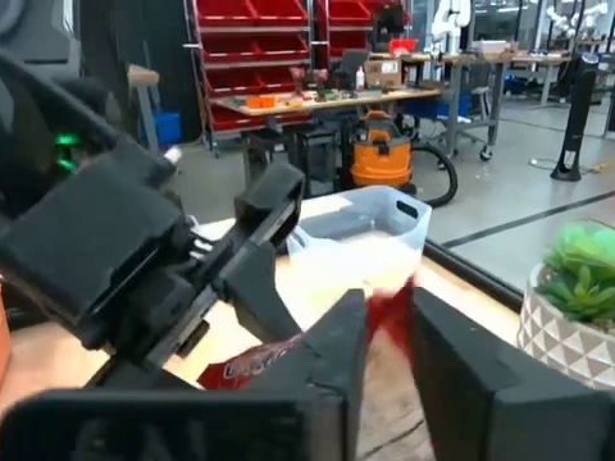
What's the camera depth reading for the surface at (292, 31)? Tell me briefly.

I'd say 4.17 m.

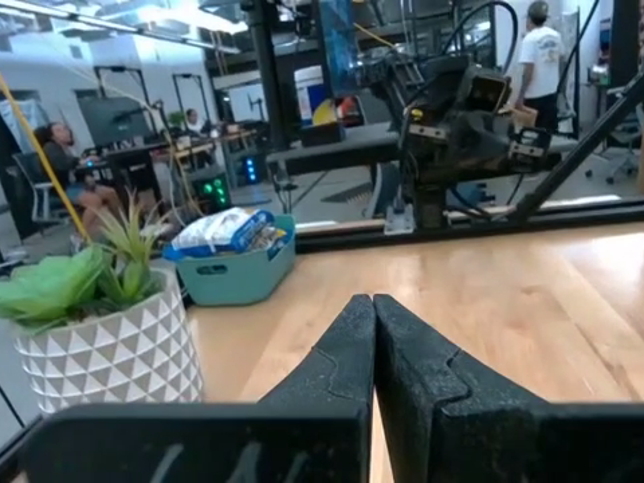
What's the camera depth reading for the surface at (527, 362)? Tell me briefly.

I'd say 0.39 m.

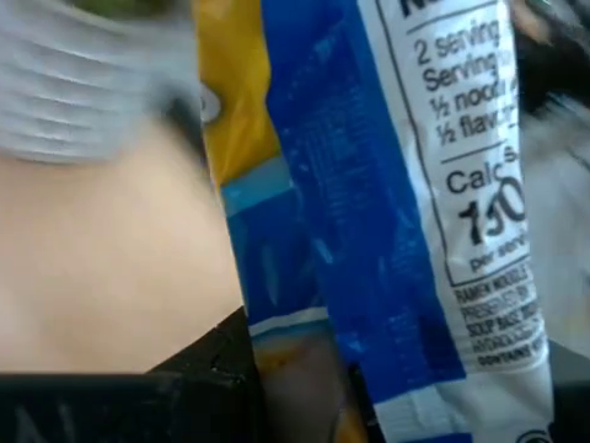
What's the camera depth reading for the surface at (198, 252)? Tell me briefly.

I'd say 0.29 m.

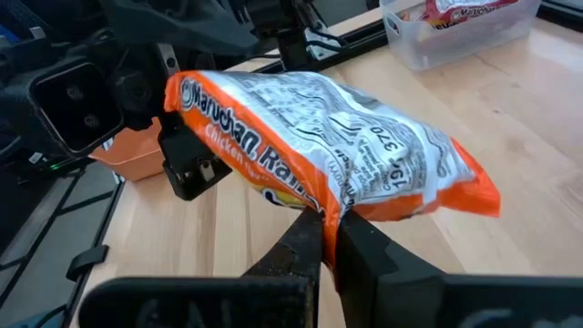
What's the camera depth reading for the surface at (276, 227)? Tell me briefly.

I'd say 0.33 m.

